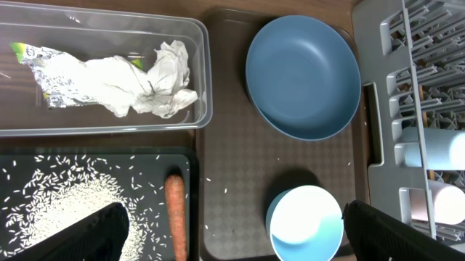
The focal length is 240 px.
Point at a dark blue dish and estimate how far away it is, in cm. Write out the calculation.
Pixel: (304, 86)
Edges: (246, 78), (360, 78)
Size in pixels = 360 - 246 = 114 px
Actual size ~ 19.3 cm
Depth = focal length * actual size / size in pixels = 240 * 19.3 / 114 = 40.6 cm
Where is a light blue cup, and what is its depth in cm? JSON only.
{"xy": [304, 214], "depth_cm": 39.1}
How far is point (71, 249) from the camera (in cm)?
6.6
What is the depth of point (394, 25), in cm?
39.3
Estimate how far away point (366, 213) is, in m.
0.081
